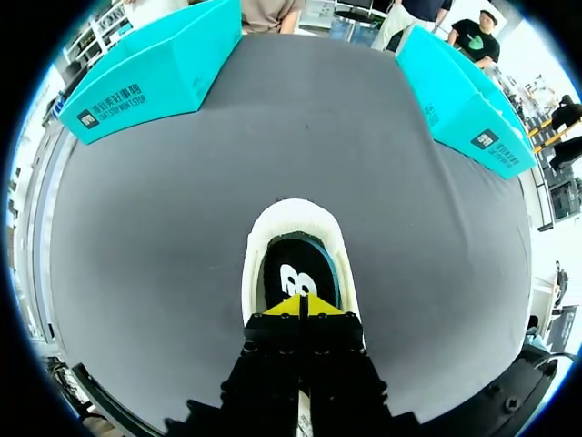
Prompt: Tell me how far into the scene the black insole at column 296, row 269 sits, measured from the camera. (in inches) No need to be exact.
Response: Around 5 in.

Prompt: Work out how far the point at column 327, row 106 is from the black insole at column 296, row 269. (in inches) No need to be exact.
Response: Around 10 in.

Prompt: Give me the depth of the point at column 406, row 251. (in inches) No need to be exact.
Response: Around 9 in.

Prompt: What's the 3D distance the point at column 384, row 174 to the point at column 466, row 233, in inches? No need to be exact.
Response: Around 7 in.

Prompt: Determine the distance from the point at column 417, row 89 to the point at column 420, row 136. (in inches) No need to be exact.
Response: Around 5 in.

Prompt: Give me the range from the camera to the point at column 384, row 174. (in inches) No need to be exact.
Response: Around 9 in.

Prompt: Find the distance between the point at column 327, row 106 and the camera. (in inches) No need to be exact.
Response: Around 10 in.

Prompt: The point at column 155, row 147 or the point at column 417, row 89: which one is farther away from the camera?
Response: The point at column 417, row 89.

